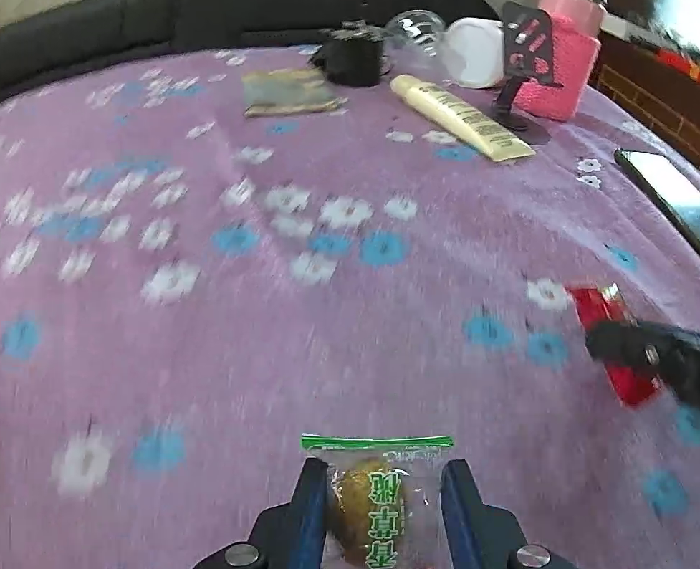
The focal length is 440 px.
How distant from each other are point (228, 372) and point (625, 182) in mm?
343

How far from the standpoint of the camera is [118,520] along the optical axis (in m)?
0.121

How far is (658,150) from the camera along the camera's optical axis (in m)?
0.384

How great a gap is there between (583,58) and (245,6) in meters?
1.107

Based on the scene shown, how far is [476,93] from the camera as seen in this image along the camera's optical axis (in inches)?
17.33

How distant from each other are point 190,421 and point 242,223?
0.118 metres

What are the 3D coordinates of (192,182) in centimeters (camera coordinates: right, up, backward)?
(-10.1, 6.8, -26.7)

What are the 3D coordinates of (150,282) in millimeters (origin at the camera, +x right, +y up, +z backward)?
(-98, 4, -202)

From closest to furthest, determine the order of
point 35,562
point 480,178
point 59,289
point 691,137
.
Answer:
point 35,562 → point 59,289 → point 480,178 → point 691,137

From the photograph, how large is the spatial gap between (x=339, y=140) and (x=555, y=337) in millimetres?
211

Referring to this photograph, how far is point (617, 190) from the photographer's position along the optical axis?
307 mm

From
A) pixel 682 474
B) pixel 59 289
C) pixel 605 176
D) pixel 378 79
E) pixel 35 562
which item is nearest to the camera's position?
pixel 35 562

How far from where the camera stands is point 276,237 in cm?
22.8

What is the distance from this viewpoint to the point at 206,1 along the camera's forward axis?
1.066 meters

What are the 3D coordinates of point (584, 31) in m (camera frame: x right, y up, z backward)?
(0.221, 0.264, -0.342)

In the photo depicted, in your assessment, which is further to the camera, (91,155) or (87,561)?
(91,155)

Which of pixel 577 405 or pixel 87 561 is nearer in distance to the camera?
pixel 87 561

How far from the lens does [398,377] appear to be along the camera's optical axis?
0.565ft

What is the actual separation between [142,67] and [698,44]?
4.743 feet

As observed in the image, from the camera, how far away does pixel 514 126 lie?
38.0 cm

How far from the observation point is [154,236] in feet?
0.745

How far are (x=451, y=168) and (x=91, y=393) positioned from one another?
0.261 metres

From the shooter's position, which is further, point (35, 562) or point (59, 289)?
point (59, 289)
